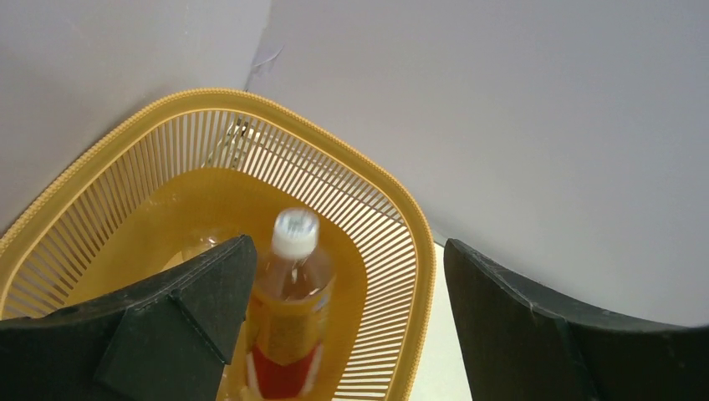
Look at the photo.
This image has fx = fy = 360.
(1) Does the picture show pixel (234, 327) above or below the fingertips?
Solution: below
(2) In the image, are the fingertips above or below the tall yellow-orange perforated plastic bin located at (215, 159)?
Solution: below
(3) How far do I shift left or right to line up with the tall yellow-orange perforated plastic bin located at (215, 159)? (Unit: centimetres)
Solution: 13.1 cm left
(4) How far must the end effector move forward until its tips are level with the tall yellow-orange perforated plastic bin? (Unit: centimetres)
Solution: 16.2 cm
